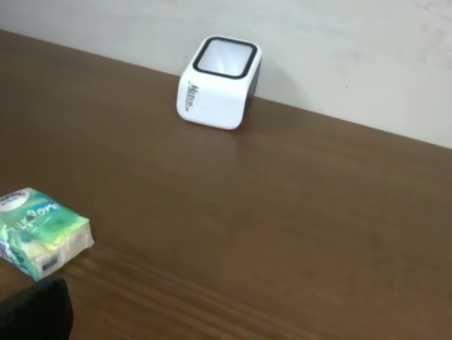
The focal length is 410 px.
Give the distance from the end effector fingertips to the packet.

26.5 cm.

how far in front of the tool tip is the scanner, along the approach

43.9 cm.

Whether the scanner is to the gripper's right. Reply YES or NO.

NO.

